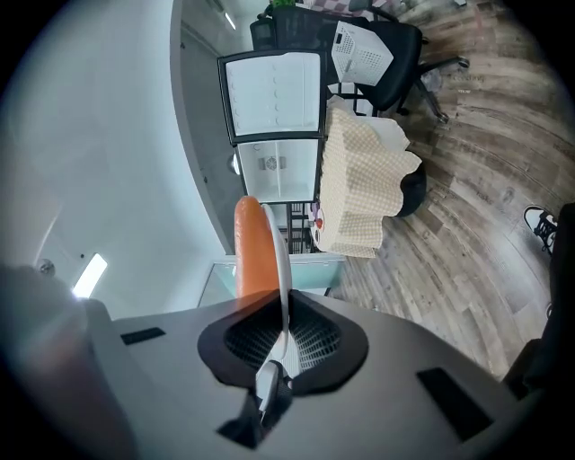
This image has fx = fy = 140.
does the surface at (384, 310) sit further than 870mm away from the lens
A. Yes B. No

A

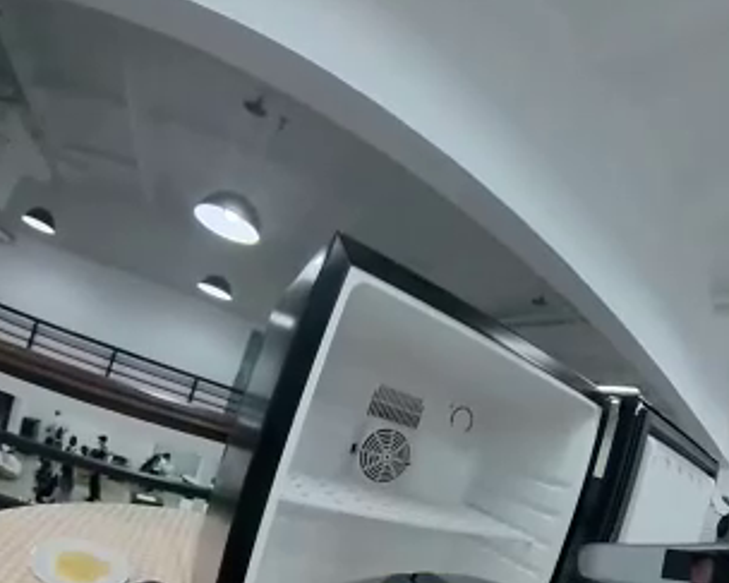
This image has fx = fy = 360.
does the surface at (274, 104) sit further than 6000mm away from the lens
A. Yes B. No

B

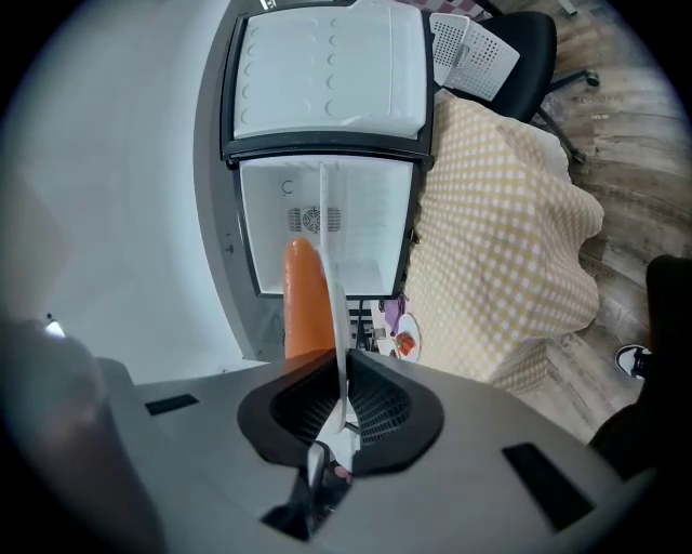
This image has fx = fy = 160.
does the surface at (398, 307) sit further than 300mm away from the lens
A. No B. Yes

B

